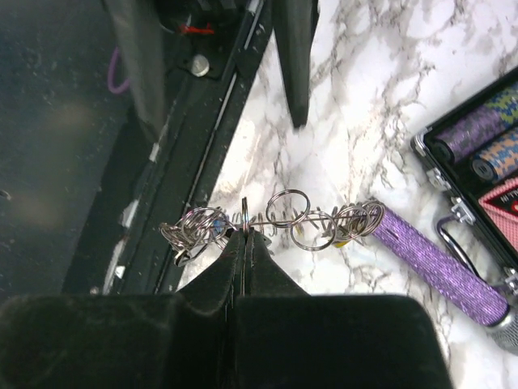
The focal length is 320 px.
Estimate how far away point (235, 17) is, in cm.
44.2
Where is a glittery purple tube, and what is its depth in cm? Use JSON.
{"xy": [439, 269], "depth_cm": 35.2}
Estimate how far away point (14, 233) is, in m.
0.444
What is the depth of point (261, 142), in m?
0.425
